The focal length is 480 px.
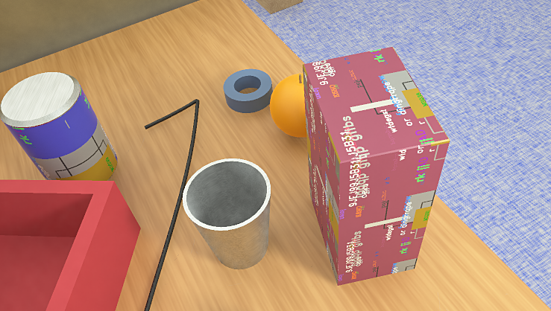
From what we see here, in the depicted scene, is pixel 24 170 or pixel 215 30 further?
pixel 215 30

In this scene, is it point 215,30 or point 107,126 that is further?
point 215,30

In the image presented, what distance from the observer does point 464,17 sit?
1725 millimetres

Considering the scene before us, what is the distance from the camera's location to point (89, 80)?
0.62 meters

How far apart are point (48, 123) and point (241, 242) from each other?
0.20 metres

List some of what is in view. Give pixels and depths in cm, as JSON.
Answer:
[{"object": "box", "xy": [370, 162], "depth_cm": 28.4}, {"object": "can", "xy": [58, 128], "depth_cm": 42.1}, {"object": "cup", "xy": [230, 204], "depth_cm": 43.0}]

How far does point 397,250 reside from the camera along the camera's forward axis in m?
0.37

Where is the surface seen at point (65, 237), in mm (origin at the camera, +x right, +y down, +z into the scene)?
(-202, 79, 455)

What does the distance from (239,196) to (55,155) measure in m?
0.18

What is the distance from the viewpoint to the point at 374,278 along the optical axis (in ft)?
1.32

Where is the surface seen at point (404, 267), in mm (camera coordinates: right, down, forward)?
(108, 94, 399)

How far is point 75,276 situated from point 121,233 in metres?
0.07

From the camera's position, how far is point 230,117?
54.7 centimetres

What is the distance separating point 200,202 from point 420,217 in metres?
0.18

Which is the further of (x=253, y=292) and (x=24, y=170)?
(x=24, y=170)

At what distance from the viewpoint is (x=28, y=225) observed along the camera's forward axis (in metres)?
0.44

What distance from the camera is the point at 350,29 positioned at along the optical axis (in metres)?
1.74

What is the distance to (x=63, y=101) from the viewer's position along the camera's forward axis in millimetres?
422
